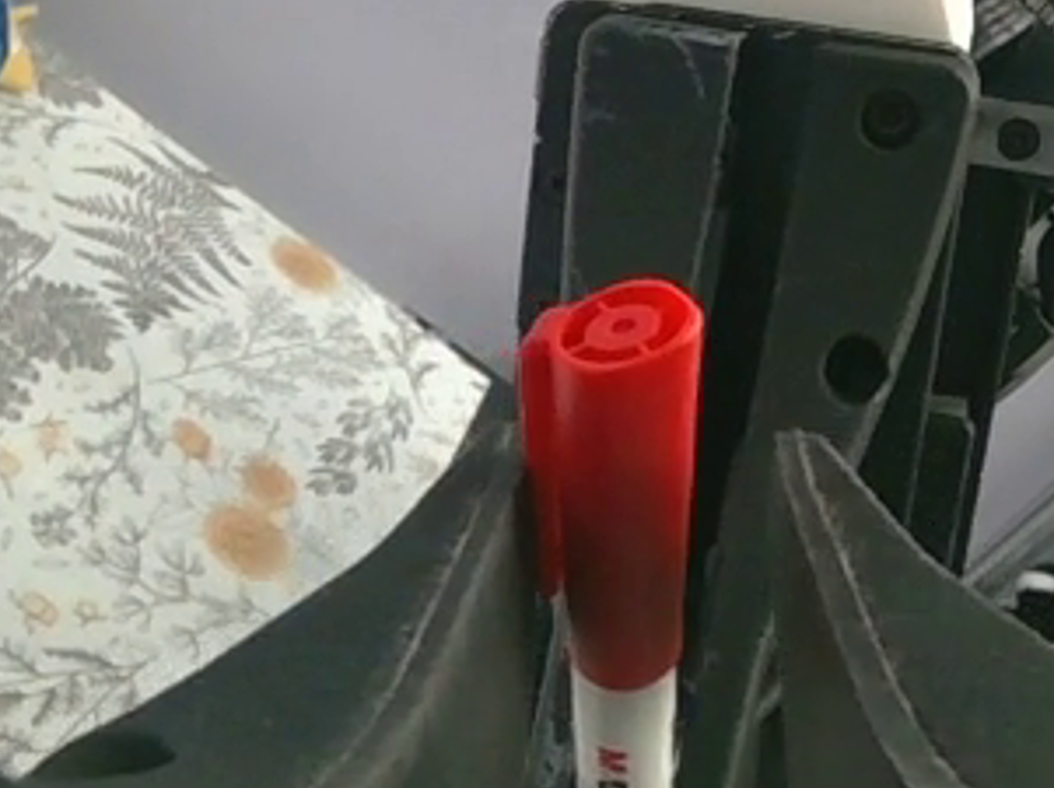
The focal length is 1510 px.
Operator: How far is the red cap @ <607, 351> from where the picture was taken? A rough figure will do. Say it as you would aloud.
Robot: five inches
